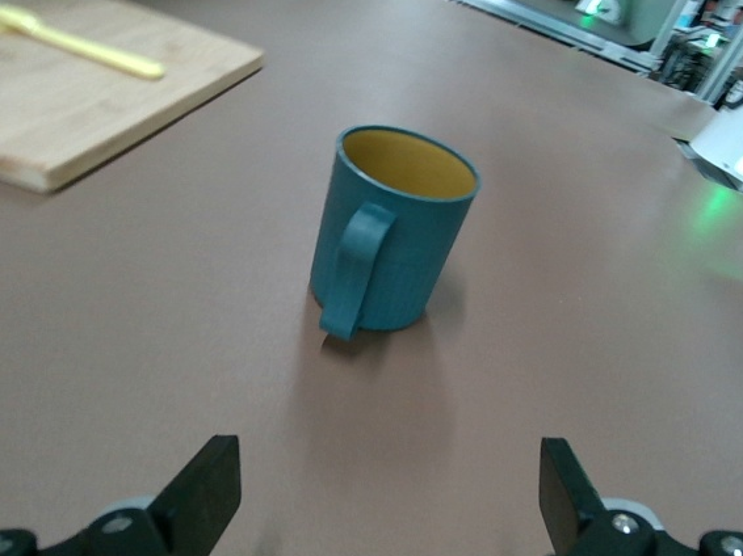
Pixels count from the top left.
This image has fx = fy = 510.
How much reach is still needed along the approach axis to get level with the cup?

approximately 9.4 centimeters

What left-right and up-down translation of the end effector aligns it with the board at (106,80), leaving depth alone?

24.3 centimeters to the left, 18.1 centimeters up

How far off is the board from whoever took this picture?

approximately 40.2 centimeters

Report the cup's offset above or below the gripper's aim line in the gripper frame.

6.1 centimeters up

